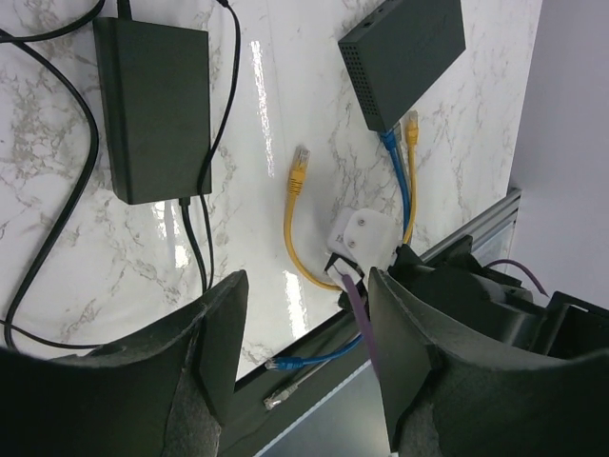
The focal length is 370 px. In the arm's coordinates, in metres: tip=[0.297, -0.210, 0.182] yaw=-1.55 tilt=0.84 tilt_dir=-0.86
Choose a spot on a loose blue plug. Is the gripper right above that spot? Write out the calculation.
Loose blue plug: at (285, 364)
Spot straight below the gripper: (173, 199)
Error right in the image ~ 0.110 m
Error up in the image ~ -0.226 m
Image right, in the arm's axes = (cos(yaw), sin(yaw)) = (cos(-1.55), sin(-1.55)) = (0.021, -1.000)
Image up, in the arm's axes = (-sin(yaw), cos(yaw)) = (1.000, 0.021)
Move = error right * image right + error up * image up = 0.110 * (0.021, -1.000) + (-0.226) * (1.000, 0.021) = (-0.224, -0.115) m
Goal = tip + move = (0.297, -0.210) + (-0.224, -0.115) = (0.073, -0.325) m
Length of the move = sqrt((-0.224)**2 + (-0.115)**2) = 0.252 m
Lined up (within 0.02 m)? 0.252 >= 0.02, so no
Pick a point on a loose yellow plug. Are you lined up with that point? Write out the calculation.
Loose yellow plug: at (299, 178)
Spot straight below the gripper: (173, 199)
Error right in the image ~ 0.130 m
Error up in the image ~ -0.013 m (as if seen from straight overhead; perspective puts the point's pixel above the landing spot)
Image right, in the arm's axes = (cos(yaw), sin(yaw)) = (cos(-1.55), sin(-1.55)) = (0.021, -1.000)
Image up, in the arm's axes = (-sin(yaw), cos(yaw)) = (1.000, 0.021)
Move = error right * image right + error up * image up = 0.130 * (0.021, -1.000) + (-0.013) * (1.000, 0.021) = (-0.010, -0.130) m
Goal = tip + move = (0.297, -0.210) + (-0.010, -0.130) = (0.287, -0.340) m
Length of the move = sqrt((-0.010)**2 + (-0.130)**2) = 0.130 m
Lined up (within 0.02 m)? 0.130 >= 0.02, so no
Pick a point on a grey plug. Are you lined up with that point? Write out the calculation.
Grey plug: at (276, 400)
Spot straight below the gripper: (173, 199)
Error right in the image ~ 0.098 m
Error up in the image ~ -0.277 m
Image right, in the arm's axes = (cos(yaw), sin(yaw)) = (cos(-1.55), sin(-1.55)) = (0.021, -1.000)
Image up, in the arm's axes = (-sin(yaw), cos(yaw)) = (1.000, 0.021)
Move = error right * image right + error up * image up = 0.098 * (0.021, -1.000) + (-0.277) * (1.000, 0.021) = (-0.275, -0.104) m
Goal = tip + move = (0.297, -0.210) + (-0.275, -0.104) = (0.022, -0.314) m
Length of the move = sqrt((-0.275)**2 + (-0.104)**2) = 0.294 m
Lined up (within 0.02 m)? 0.294 >= 0.02, so no
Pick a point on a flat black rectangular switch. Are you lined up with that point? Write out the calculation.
Flat black rectangular switch: at (404, 52)
Spot straight below the gripper: (173, 199)
Error right in the image ~ 0.251 m
Error up in the image ~ 0.098 m
Image right, in the arm's axes = (cos(yaw), sin(yaw)) = (cos(-1.55), sin(-1.55)) = (0.021, -1.000)
Image up, in the arm's axes = (-sin(yaw), cos(yaw)) = (1.000, 0.021)
Move = error right * image right + error up * image up = 0.251 * (0.021, -1.000) + 0.098 * (1.000, 0.021) = (0.103, -0.249) m
Goal = tip + move = (0.297, -0.210) + (0.103, -0.249) = (0.400, -0.459) m
Length of the move = sqrt(0.103**2 + (-0.249)**2) = 0.269 m
Lined up (within 0.02 m)? 0.269 >= 0.02, so no
